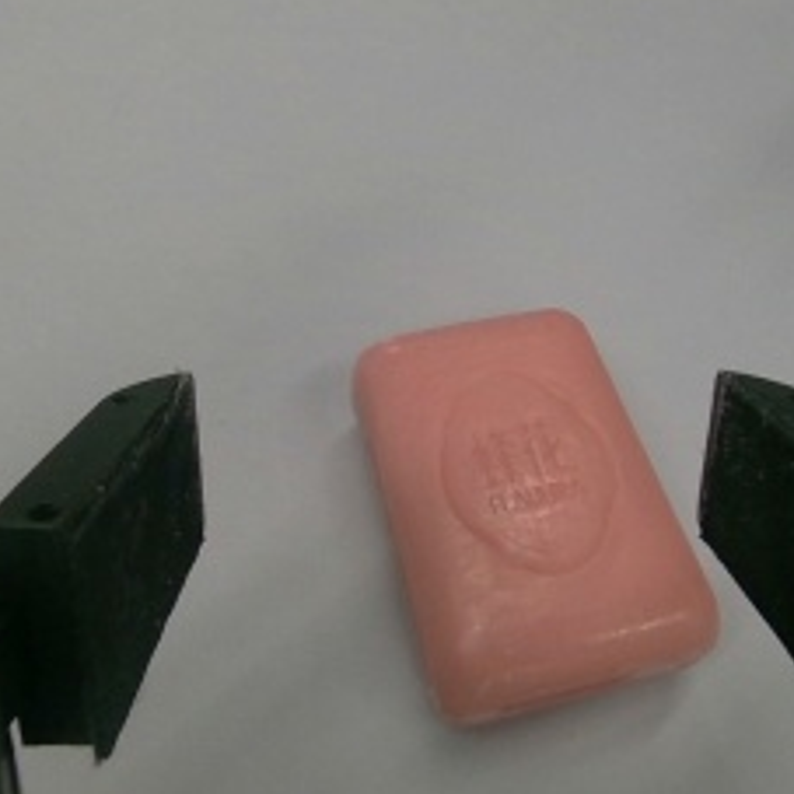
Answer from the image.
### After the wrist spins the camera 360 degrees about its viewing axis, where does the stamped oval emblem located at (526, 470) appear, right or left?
right

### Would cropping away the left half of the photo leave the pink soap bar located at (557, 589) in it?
yes

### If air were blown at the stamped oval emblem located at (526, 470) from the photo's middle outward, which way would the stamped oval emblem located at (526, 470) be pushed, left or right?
right

